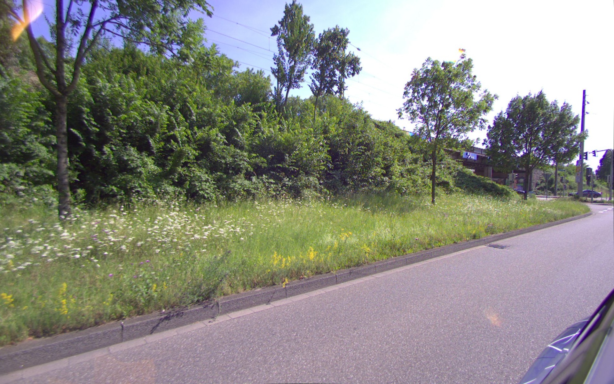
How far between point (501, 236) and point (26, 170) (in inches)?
518

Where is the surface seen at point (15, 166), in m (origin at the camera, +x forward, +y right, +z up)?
(7.59, -6.87, 0.50)

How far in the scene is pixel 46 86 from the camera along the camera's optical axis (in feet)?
19.0

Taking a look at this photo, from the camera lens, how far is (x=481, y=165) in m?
62.1

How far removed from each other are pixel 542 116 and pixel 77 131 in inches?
1196

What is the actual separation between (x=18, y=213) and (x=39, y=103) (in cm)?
454

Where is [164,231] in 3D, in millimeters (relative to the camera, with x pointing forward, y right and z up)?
(6079, -2646, -790)

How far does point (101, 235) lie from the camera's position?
18.0ft

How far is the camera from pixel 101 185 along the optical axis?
9311 millimetres

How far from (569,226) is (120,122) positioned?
17381mm

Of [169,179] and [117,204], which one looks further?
[169,179]

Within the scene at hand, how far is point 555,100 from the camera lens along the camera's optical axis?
76.8ft

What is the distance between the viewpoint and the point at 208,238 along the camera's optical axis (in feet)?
22.1

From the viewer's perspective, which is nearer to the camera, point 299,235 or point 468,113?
point 299,235

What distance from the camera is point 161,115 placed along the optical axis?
419 inches

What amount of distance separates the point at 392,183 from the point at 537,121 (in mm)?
16001

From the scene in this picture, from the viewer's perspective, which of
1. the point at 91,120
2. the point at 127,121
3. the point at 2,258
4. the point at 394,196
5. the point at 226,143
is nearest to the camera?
the point at 2,258

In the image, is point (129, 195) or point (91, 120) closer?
point (129, 195)

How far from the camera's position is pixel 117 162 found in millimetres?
9525

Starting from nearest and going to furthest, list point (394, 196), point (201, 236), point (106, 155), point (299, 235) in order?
point (201, 236)
point (299, 235)
point (106, 155)
point (394, 196)

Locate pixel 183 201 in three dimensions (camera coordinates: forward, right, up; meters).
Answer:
(9.68, -3.65, -0.39)

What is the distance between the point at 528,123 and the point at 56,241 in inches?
1224

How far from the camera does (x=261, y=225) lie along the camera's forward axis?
6755 mm
